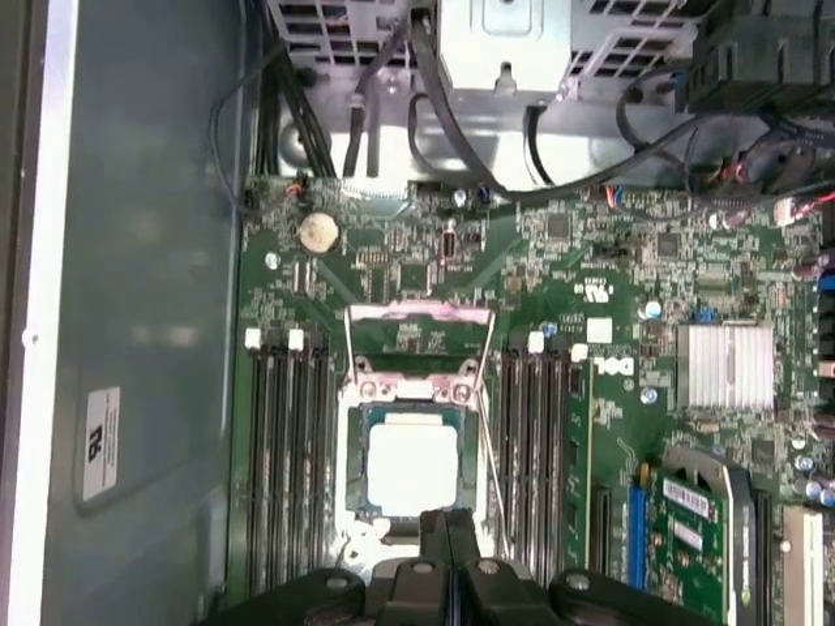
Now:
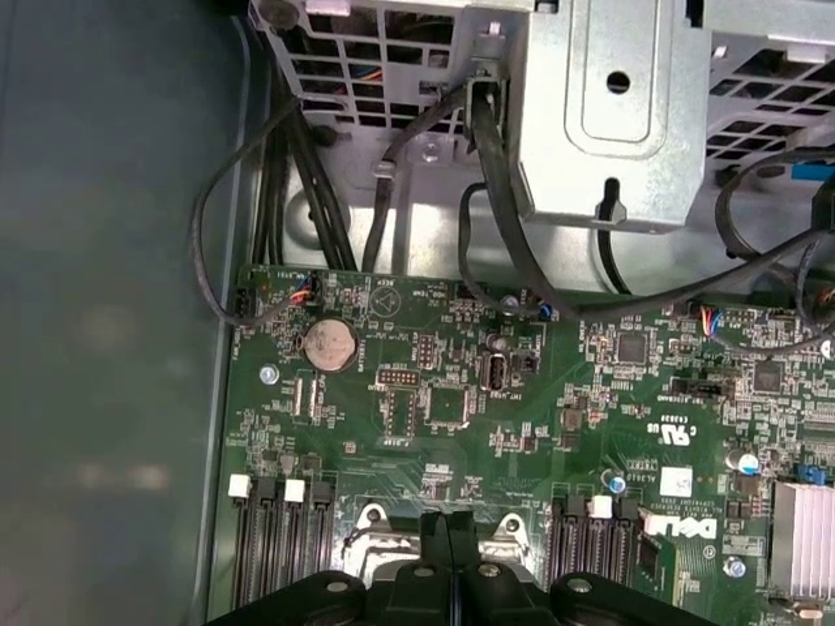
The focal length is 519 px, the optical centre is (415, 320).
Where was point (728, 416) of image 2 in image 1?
[638, 277]
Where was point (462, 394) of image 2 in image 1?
[425, 268]
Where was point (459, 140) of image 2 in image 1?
[415, 74]
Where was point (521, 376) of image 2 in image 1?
[471, 252]
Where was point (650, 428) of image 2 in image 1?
[576, 289]
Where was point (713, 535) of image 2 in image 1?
[631, 371]
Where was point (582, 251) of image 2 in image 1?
[518, 157]
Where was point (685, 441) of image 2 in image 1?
[605, 299]
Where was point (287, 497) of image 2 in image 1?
[291, 348]
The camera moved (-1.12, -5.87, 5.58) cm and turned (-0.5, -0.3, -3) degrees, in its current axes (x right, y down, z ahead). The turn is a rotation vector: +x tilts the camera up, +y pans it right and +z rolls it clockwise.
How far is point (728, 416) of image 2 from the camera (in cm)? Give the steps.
Same point in image 1: (638, 277)
Lens distortion: small
Without the rotation = (638, 277) rotated by (0.5, 0.3, 3) degrees = (643, 284)
Parallax in y = 284 - 416 = -132 px
Pixels from centre = 284 - 320 = -36 px
Depth = (focal length · move down - pixels from centre · move ahead) / parallax = (519 · (-5.87) - (-36) · 5.58) / (-132) = (-3046.53 - (-200.88)) / (-132) = -2845.65 / (-132) = 21.6 cm
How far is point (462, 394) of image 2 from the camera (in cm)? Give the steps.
Same point in image 1: (425, 268)
Lens distortion: small
Without the rotation = (425, 268) rotated by (0.5, 0.3, 3) degrees = (431, 264)
Parallax in y = 264 - 394 = -130 px
Pixels from centre = 264 - 320 = -56 px
Depth = (focal length · move down - pixels from centre · move ahead) / parallax = (519 · (-5.87) - (-56) · 5.58) / (-130) = (-3046.53 - (-312.48)) / (-130) = -2734.05 / (-130) = 21.0 cm
